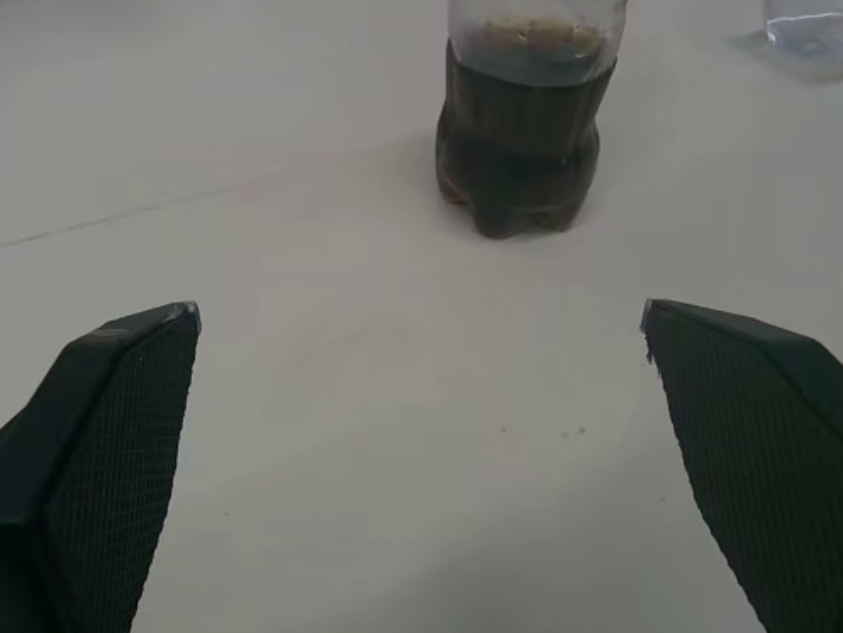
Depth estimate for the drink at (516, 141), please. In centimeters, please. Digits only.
23.2
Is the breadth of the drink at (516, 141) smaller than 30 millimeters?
nope
